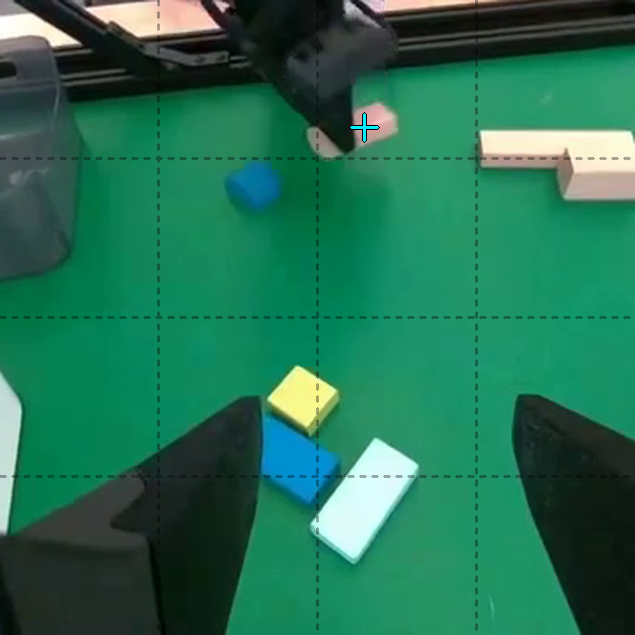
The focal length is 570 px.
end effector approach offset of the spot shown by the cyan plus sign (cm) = 35.6
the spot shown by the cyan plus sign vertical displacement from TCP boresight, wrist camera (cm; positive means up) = +4.1
